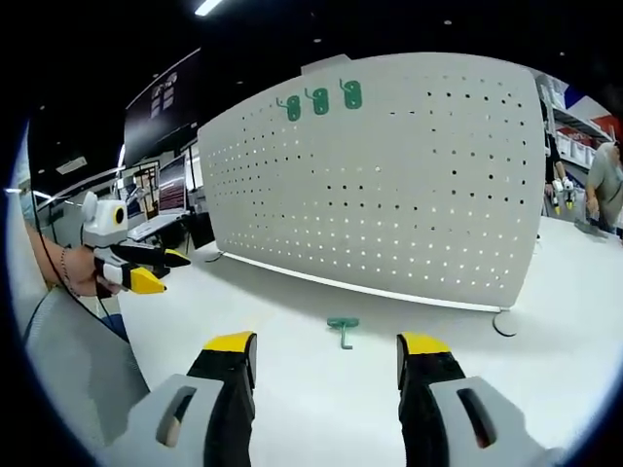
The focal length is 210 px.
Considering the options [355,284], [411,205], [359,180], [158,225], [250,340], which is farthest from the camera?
[158,225]

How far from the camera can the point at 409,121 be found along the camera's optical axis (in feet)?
0.704

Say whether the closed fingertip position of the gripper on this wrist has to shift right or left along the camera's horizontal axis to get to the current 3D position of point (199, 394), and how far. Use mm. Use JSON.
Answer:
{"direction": "left", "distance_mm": 51}

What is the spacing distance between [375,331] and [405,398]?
21.2cm

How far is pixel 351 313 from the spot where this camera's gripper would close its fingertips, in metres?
0.187

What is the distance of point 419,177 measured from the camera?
0.238m

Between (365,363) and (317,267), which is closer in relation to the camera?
(365,363)

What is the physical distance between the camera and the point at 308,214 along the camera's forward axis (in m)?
0.349

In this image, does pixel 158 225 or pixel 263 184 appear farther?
pixel 158 225

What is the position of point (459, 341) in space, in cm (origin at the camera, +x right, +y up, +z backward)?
(18.5, -13.8, -20.8)

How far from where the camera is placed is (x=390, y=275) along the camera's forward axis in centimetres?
31.2

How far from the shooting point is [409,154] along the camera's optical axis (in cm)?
23.3

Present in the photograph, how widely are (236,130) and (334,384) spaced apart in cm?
47.1

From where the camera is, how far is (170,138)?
1.849ft

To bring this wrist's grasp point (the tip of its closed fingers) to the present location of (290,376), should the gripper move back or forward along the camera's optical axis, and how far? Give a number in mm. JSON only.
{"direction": "forward", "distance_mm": 75}

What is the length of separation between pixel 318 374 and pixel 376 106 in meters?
0.344

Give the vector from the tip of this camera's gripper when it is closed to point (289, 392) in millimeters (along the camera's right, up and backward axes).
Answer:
(-48, -115, -52)

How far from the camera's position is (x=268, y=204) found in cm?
38.8

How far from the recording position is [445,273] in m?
0.264

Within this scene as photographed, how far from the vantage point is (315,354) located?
0.233m

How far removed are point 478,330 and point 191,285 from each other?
0.569m

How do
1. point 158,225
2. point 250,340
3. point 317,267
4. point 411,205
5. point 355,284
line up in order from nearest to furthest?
1. point 250,340
2. point 411,205
3. point 355,284
4. point 317,267
5. point 158,225

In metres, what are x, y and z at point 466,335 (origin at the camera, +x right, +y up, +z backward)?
(0.201, -0.135, -0.214)

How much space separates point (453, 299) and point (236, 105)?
54.6cm

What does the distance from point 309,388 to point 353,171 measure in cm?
28.6

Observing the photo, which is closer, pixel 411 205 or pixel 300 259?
pixel 411 205

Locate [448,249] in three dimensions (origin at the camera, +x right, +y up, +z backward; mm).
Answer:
(175, -15, -250)
